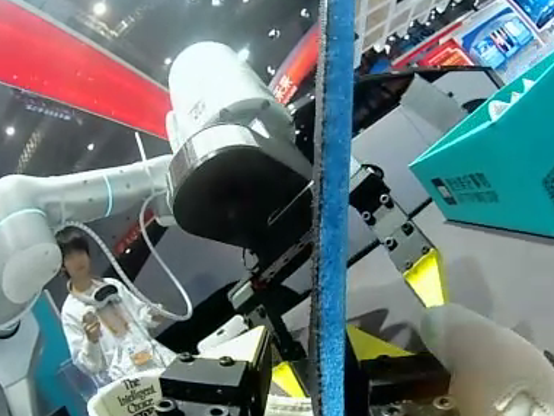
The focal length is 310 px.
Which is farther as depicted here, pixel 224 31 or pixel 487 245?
pixel 224 31

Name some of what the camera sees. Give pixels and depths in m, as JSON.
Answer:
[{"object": "insole", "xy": [335, 173], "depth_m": 0.063}]

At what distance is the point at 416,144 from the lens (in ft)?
7.912

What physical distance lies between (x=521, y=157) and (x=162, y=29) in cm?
593.6

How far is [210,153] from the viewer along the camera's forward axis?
0.161m

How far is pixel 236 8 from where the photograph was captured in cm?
496.3

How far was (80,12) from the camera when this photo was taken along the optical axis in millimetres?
3609

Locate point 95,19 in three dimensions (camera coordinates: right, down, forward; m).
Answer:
(-3.164, -3.183, 3.846)

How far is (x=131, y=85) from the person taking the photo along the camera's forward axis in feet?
16.667

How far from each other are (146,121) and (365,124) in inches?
193.99

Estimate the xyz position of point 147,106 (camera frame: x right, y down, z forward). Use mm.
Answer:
(-2651, -2043, 5654)

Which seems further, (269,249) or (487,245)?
(487,245)

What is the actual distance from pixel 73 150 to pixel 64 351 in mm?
4916

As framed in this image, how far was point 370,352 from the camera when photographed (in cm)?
8.5

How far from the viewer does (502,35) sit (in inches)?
184.91

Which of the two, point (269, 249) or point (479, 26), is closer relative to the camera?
point (269, 249)

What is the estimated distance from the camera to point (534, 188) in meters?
0.225

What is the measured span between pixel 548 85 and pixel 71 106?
619.6 centimetres
